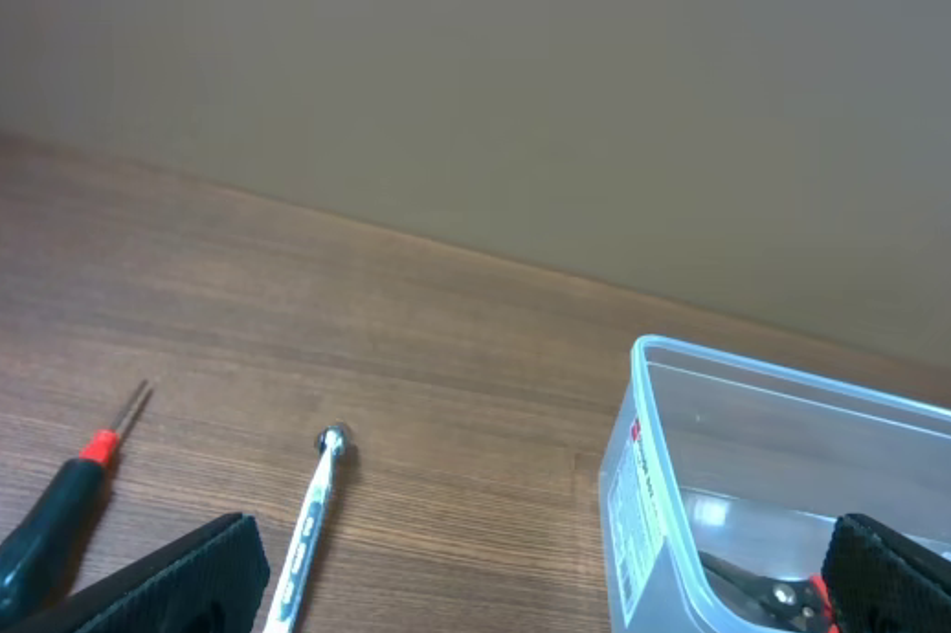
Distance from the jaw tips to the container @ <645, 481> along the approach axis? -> 13.6 cm.
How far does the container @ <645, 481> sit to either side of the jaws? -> Right: 4.2 cm.
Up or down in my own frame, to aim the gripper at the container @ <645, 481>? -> Down.
